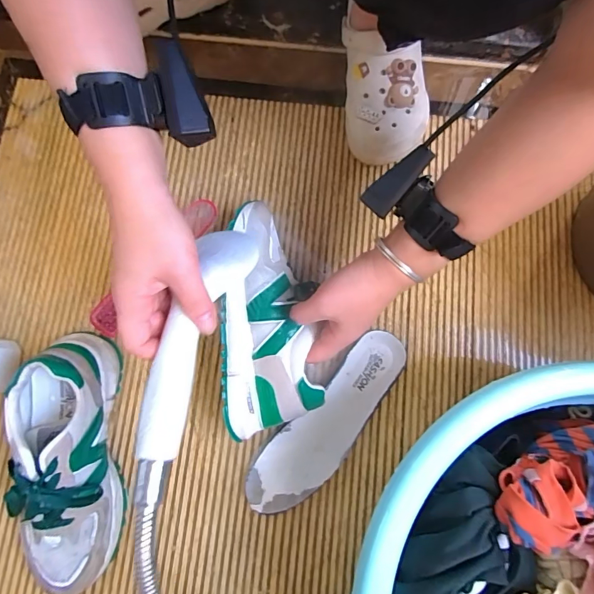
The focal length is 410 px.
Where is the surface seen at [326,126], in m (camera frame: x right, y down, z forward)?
(0.040, -0.226, 0.519)

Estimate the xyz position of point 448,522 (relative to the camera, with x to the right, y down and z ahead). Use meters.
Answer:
(0.111, 0.162, 0.302)

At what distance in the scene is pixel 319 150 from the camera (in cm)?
51.5

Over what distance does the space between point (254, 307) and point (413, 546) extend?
0.24 metres

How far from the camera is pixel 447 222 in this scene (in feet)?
1.00

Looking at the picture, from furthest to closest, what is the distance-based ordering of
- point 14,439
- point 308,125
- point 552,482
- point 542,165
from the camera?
point 308,125
point 14,439
point 552,482
point 542,165

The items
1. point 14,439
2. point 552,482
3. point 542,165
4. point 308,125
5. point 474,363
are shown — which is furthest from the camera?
point 308,125

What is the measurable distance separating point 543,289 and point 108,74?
498mm

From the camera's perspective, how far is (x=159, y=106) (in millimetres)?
298

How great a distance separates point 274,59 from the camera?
0.55 meters

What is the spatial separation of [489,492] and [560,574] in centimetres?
8.9

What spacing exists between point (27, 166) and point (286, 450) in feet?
1.57

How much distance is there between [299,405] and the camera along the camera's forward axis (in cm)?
40.5

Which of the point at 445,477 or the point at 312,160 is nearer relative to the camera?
the point at 445,477

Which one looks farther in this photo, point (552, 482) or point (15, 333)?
point (15, 333)

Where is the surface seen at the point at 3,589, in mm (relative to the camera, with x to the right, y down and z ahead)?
(-299, 296, 453)

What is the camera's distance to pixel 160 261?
0.29 meters

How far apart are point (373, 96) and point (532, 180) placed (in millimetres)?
263

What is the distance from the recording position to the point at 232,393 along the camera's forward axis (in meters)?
0.40

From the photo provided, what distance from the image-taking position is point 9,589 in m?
0.45

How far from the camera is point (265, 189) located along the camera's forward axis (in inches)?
20.05

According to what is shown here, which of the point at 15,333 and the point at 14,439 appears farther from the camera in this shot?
the point at 15,333

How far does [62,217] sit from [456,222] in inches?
18.56
